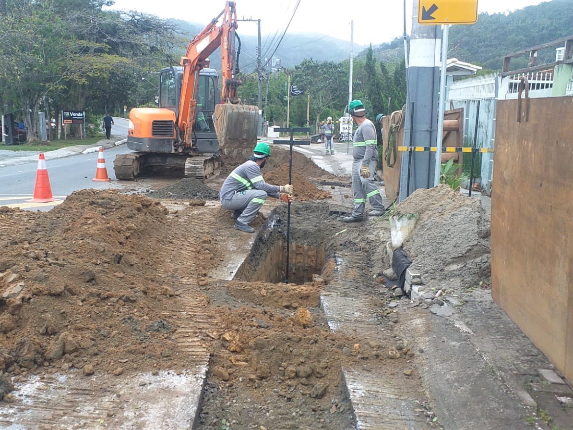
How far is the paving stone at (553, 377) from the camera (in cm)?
350.2
